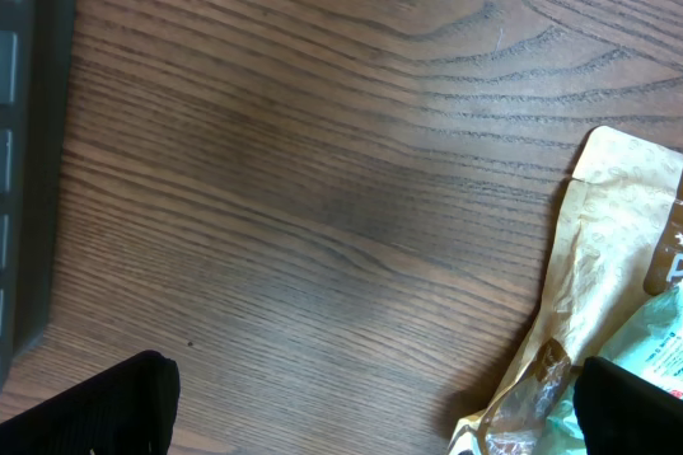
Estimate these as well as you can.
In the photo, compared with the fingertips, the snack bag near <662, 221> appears higher.
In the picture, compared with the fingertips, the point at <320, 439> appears lower.
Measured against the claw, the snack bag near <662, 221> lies right.
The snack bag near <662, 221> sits 0.189 m from the camera.
